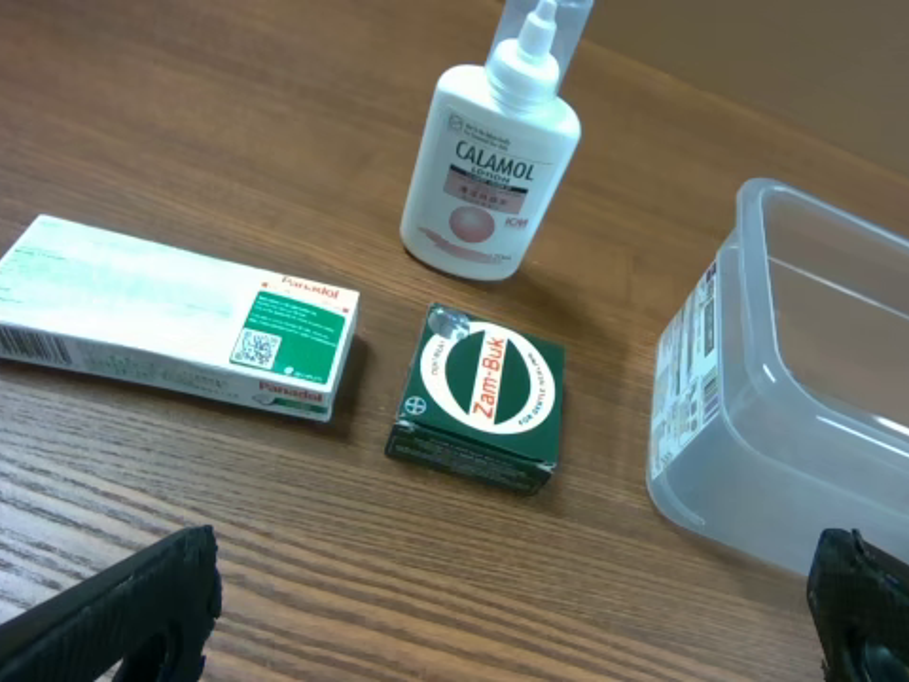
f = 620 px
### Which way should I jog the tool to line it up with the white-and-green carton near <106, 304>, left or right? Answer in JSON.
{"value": "left"}

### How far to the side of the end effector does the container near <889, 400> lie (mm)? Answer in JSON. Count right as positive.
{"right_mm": 203}

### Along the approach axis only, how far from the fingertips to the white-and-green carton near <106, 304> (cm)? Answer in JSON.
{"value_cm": 12.2}

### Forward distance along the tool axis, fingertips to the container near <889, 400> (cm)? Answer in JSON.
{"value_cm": 21.6}

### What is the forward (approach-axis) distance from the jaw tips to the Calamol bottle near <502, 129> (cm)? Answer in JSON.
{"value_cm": 18.5}

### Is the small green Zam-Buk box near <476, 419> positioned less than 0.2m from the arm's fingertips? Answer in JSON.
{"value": true}

